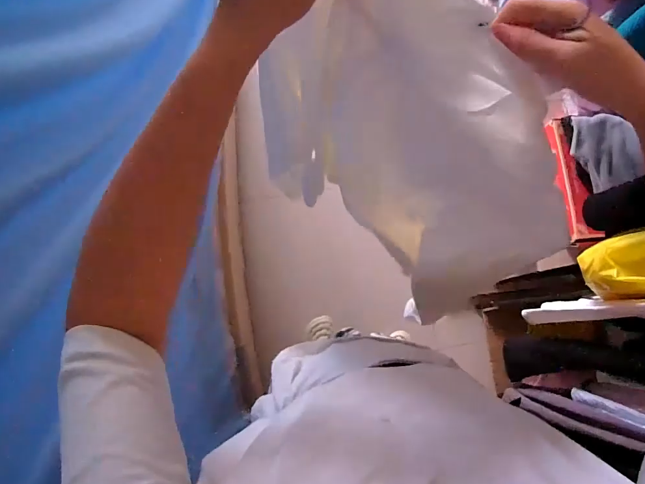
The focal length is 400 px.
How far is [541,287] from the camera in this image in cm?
99.1

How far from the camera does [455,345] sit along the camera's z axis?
1.178 meters

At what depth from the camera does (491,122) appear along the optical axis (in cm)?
27.9

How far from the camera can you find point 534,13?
19.3 cm

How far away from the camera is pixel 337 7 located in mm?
267

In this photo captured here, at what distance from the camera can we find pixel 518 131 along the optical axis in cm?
27.1

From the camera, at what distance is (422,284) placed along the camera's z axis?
0.638 metres

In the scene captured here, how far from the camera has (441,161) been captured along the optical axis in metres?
0.370

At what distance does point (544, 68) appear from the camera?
0.704 ft
